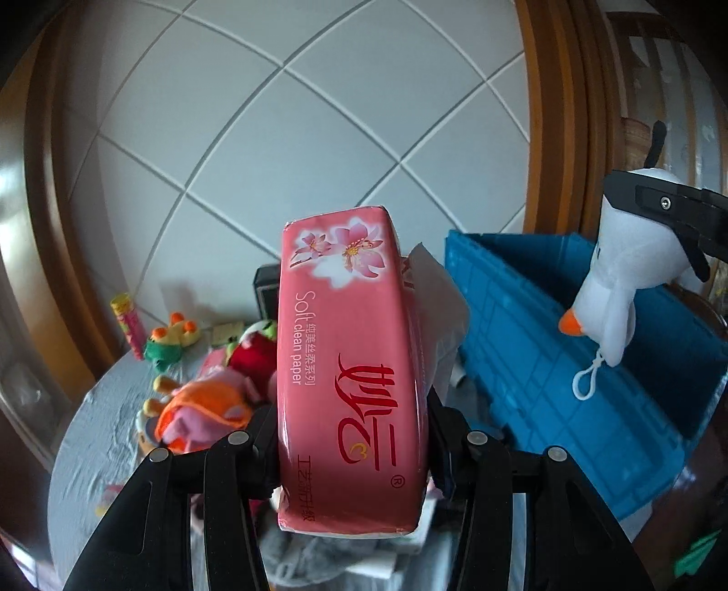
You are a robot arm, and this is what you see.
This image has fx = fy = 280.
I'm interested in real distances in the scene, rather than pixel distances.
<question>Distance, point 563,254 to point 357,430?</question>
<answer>That's roughly 0.780 m.</answer>
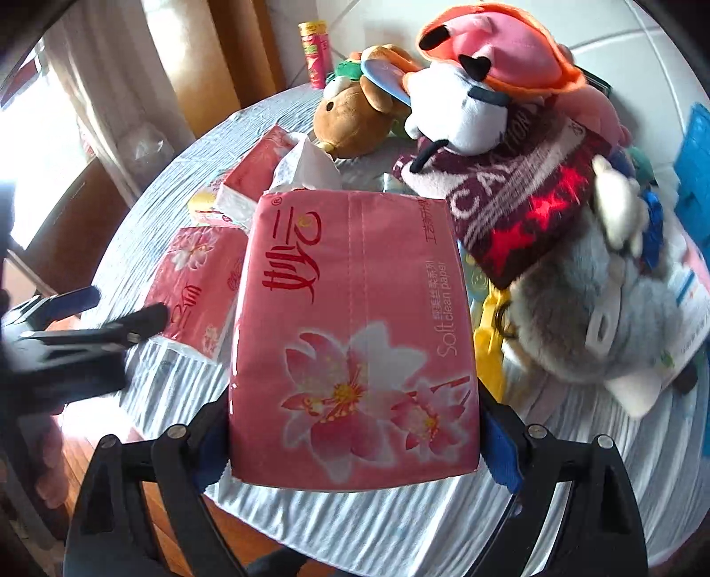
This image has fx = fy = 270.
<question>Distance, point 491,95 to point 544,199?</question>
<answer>That's roughly 0.070 m.</answer>
